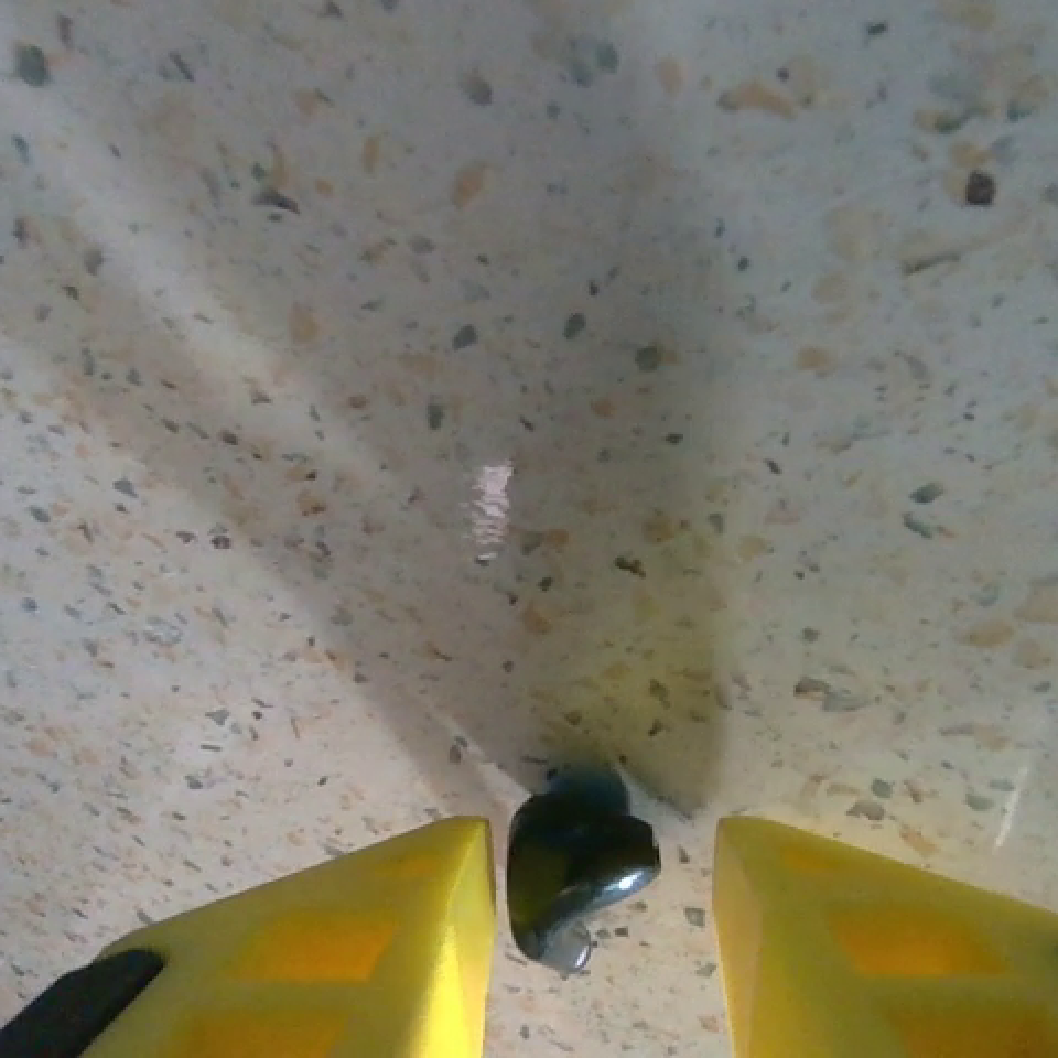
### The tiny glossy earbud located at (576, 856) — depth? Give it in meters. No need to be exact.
0.09 m

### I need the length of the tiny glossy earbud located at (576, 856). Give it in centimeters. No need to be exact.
2 cm

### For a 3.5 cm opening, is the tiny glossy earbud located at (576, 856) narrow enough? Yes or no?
Yes

